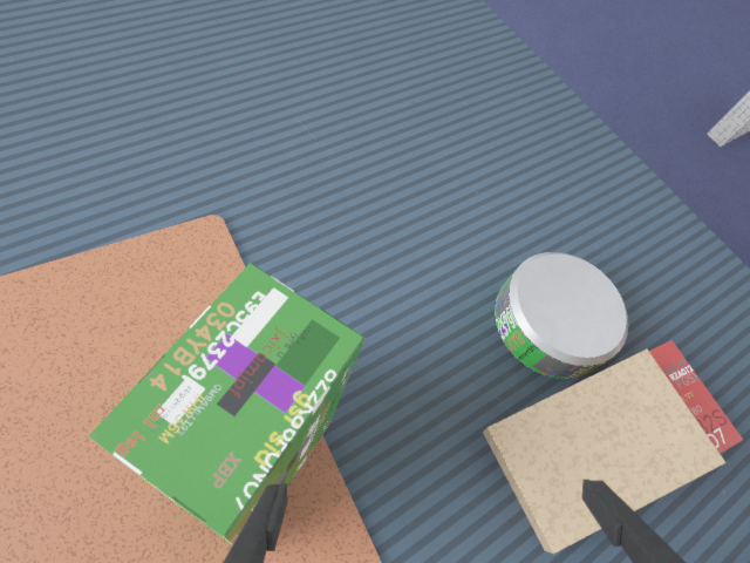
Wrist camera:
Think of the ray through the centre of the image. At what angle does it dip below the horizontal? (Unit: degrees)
59 deg
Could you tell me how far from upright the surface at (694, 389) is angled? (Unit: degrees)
90 deg
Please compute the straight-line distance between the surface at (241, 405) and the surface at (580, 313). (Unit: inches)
9.9 inches
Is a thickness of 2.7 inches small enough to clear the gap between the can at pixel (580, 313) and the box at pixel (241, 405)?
yes
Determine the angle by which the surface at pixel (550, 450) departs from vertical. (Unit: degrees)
75 deg
